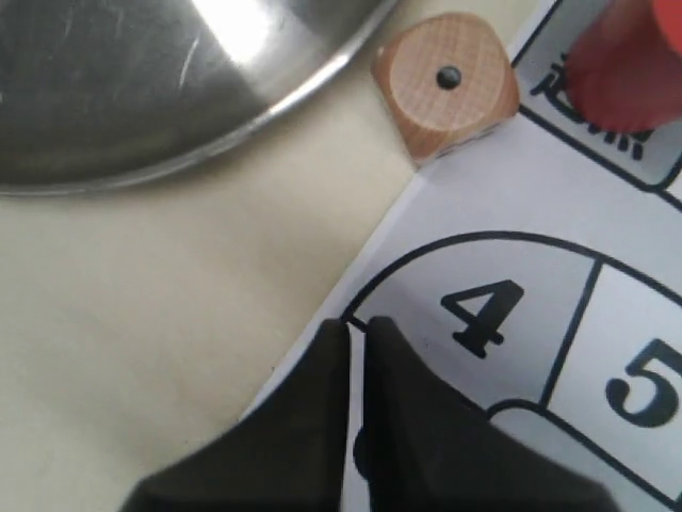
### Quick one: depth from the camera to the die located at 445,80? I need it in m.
0.121

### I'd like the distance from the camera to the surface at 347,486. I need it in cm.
15.3

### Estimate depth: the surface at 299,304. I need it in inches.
6.1

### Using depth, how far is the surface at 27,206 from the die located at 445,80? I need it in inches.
5.2

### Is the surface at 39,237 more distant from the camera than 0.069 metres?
Yes.

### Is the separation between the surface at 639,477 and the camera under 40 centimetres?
Yes.

